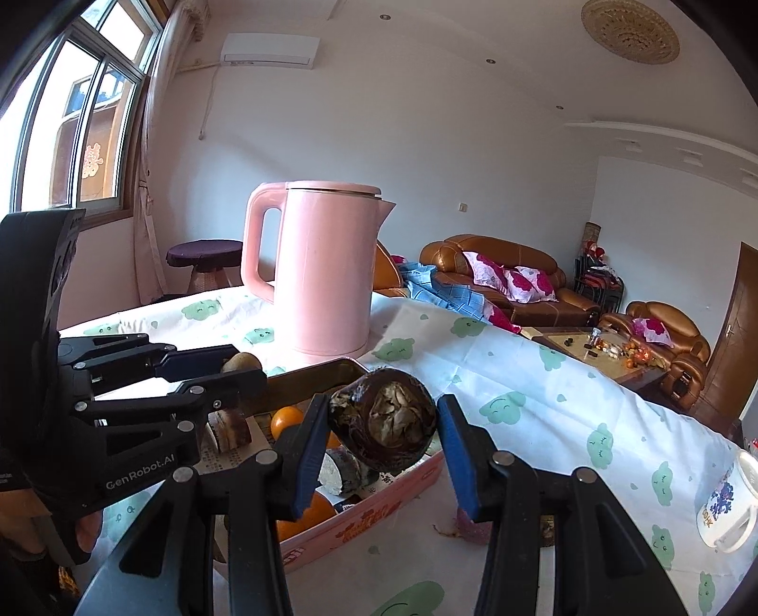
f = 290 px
grip width for the larger dark brown fruit seen at (383, 415) (centimetres) ... 4
distance from camera to the larger dark brown fruit seen at (383, 415) (centimetres) ... 11
